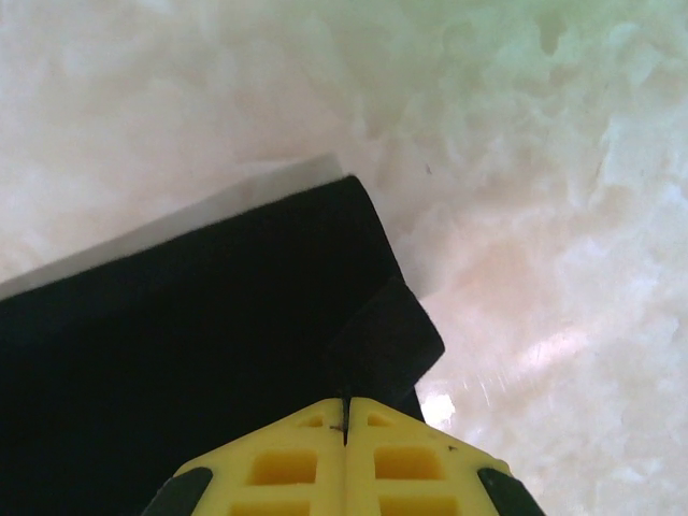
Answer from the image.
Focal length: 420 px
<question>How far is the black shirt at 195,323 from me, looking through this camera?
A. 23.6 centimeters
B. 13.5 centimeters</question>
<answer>B. 13.5 centimeters</answer>
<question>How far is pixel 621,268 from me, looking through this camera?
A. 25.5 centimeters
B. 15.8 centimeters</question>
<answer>B. 15.8 centimeters</answer>
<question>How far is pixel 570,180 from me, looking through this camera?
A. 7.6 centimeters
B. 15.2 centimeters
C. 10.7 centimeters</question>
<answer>B. 15.2 centimeters</answer>
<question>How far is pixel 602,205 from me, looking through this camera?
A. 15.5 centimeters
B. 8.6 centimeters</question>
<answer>A. 15.5 centimeters</answer>
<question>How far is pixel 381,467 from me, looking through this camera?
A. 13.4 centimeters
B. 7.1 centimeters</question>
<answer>B. 7.1 centimeters</answer>
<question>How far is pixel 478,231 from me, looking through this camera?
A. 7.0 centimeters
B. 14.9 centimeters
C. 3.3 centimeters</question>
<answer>B. 14.9 centimeters</answer>
